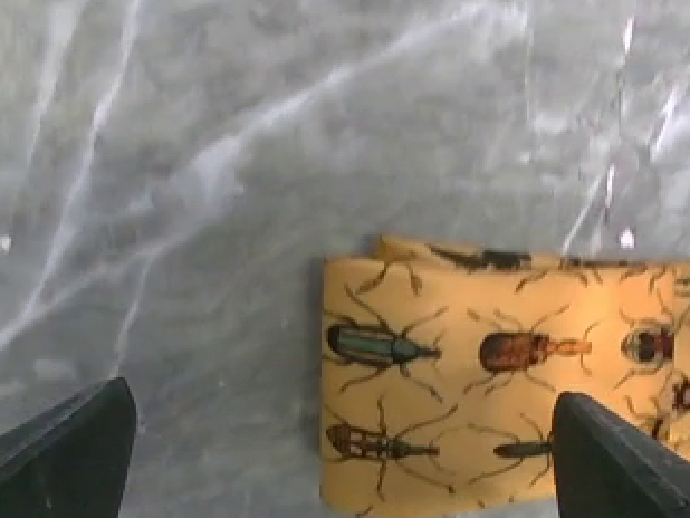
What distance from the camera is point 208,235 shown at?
0.202m

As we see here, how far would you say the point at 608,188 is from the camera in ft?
0.802

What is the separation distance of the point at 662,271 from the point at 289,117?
0.366ft

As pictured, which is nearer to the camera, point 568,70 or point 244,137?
point 244,137

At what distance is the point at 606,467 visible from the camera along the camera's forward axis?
0.114 m

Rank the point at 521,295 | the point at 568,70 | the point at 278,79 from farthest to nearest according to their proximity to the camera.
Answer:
the point at 568,70, the point at 278,79, the point at 521,295

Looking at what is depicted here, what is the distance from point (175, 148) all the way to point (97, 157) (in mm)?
17

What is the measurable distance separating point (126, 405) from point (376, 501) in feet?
0.204

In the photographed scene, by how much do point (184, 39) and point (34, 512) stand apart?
118 mm

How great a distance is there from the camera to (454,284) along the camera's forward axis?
0.179 meters

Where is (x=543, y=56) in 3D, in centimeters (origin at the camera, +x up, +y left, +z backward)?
(5.3, -5.2, -23.1)

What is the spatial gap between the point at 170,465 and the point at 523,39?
13.9cm

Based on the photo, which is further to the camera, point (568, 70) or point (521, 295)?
point (568, 70)

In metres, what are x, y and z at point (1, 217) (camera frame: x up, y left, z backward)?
(0.008, 0.071, -0.184)

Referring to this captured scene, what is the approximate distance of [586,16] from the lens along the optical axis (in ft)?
0.770

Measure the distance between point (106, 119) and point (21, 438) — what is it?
3.66 inches

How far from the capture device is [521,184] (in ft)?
0.764

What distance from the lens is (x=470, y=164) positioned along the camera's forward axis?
0.226 meters

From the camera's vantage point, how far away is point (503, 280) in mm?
182

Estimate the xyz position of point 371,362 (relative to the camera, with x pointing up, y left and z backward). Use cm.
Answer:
(-2.2, -0.6, -18.3)

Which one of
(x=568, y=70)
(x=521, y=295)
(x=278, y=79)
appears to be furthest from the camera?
(x=568, y=70)

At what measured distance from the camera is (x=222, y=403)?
20.7 centimetres

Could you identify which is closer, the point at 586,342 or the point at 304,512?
the point at 586,342
